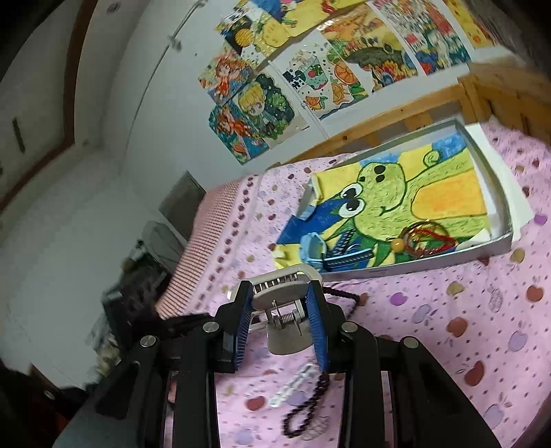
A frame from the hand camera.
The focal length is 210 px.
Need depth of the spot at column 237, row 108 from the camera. The depth is 96.7 centimetres.
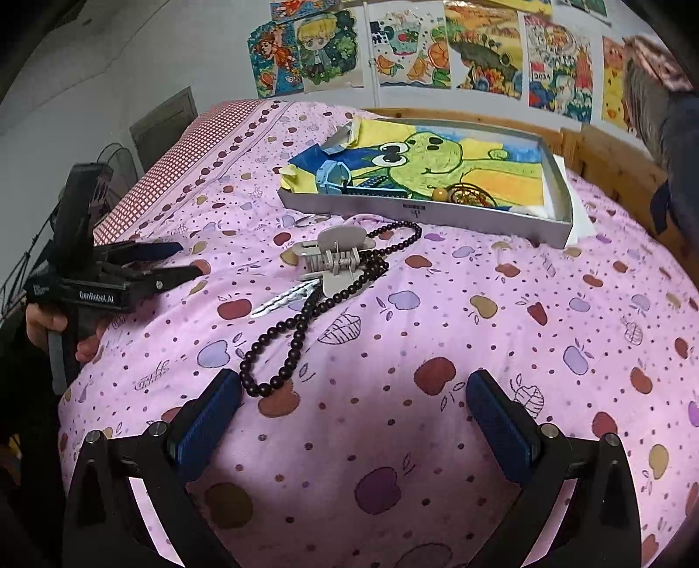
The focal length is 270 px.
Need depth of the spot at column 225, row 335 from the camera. The depth is 13.9 centimetres.
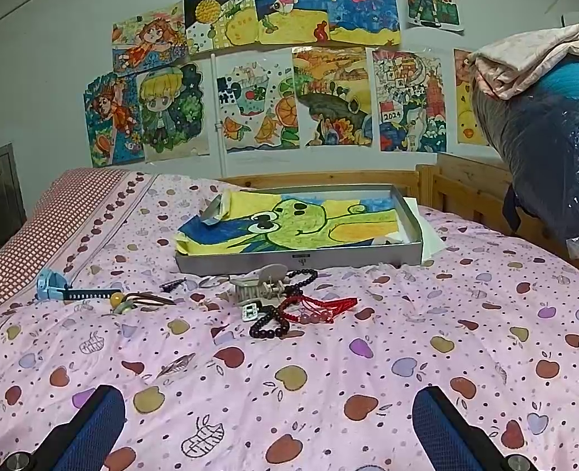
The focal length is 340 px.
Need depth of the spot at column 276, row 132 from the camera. The depth is 116.6 centimetres.
